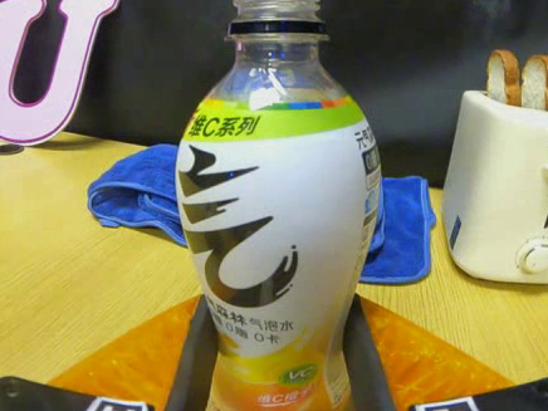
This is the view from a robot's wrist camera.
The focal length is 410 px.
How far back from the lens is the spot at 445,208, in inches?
17.2 inches
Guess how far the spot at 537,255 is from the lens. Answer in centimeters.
26.9 centimeters
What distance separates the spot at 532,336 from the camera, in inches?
9.9 inches
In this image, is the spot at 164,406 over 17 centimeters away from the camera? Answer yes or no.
no
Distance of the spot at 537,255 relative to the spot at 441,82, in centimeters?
38.3 centimeters
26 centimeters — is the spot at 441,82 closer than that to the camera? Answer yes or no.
no
